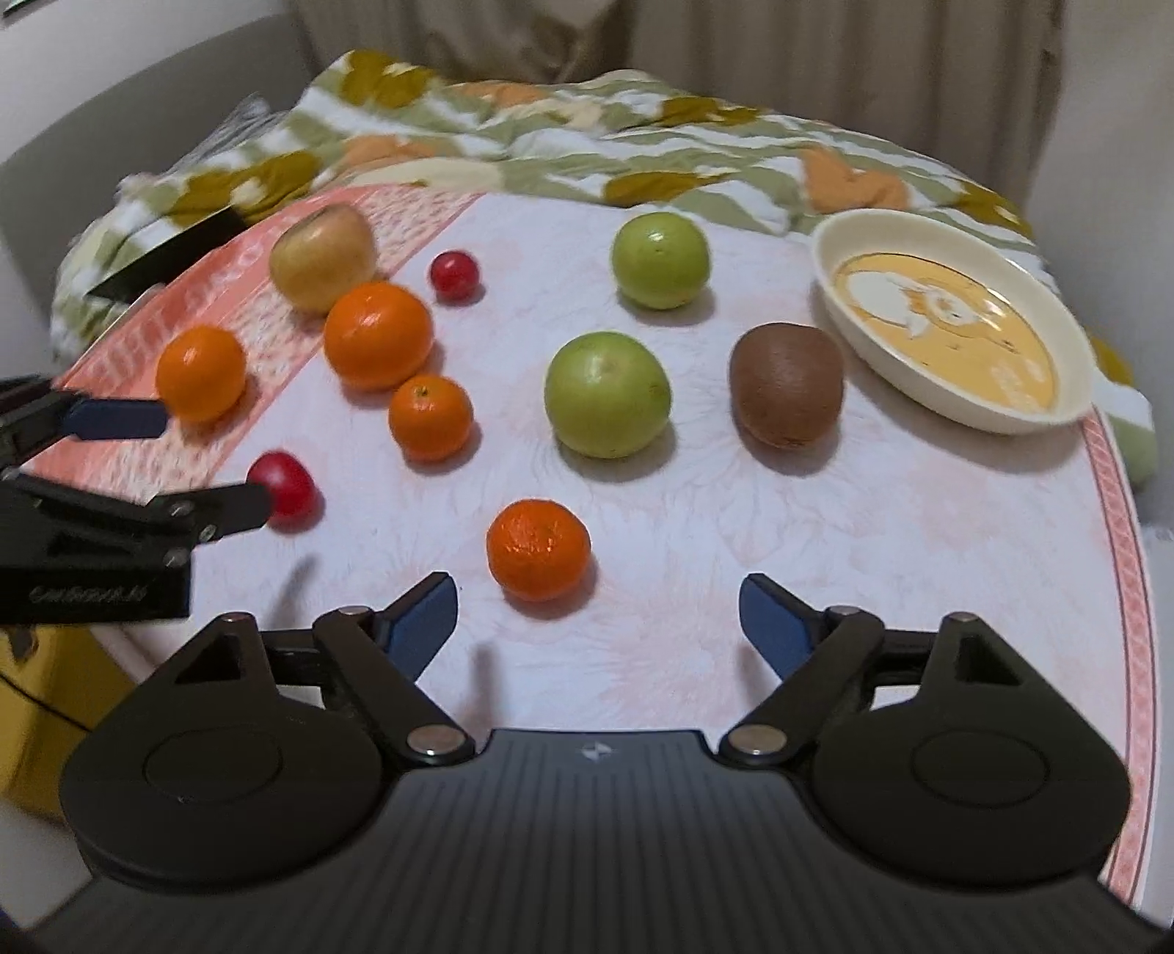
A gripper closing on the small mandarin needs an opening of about 36 mm.
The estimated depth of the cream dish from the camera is 286 mm.
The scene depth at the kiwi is 215 mm.
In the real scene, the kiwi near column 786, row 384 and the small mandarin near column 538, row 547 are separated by 119 mm, point to point.
